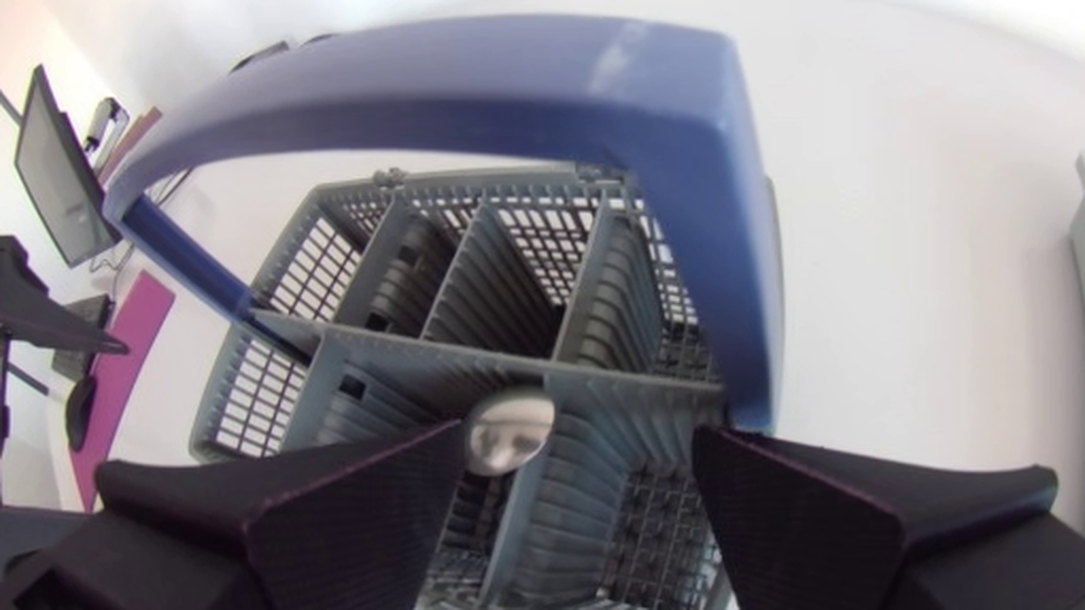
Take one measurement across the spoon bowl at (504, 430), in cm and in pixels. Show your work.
Actual span ≈ 2.4 cm
Edges: (497, 394), (521, 467)
Span in the image = √((521 - 497)² + (467 - 394)²) = 77 px
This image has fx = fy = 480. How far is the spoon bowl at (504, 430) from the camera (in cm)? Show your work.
Depth = focal length × actual span / span in the image = 480 × 2.4 / 77 = 15.0 cm
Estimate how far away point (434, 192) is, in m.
0.204
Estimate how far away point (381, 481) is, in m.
0.068
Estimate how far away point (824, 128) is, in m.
0.300
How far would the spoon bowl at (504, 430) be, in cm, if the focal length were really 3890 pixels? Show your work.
Depth = focal length × actual span / span in the image = 3890 × 2.4 / 77 = 121.2 cm
